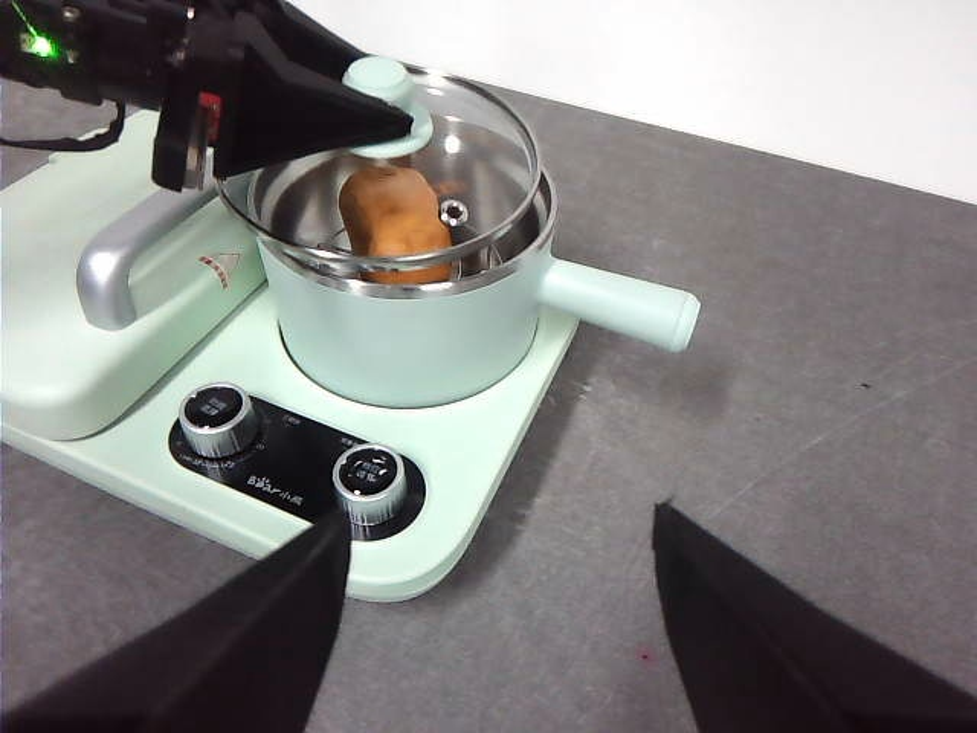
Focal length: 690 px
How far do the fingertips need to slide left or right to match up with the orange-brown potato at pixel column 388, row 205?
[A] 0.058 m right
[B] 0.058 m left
[B] 0.058 m left

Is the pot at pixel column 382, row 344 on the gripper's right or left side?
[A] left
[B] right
[A] left

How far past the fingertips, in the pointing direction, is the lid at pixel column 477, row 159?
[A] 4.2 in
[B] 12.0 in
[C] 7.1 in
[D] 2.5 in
[B] 12.0 in

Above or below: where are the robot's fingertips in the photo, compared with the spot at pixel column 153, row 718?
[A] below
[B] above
[B] above

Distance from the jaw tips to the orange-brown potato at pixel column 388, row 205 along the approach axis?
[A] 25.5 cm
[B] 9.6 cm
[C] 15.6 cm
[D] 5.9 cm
[A] 25.5 cm

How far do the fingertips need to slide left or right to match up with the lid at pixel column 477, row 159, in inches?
0.5 in left

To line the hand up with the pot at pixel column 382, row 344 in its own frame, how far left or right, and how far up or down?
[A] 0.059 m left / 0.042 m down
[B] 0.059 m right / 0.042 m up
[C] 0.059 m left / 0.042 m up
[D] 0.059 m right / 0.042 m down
[A] 0.059 m left / 0.042 m down

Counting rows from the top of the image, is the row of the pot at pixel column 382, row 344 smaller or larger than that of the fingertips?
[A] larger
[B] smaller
[B] smaller

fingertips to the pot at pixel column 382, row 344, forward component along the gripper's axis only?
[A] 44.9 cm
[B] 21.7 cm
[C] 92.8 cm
[B] 21.7 cm

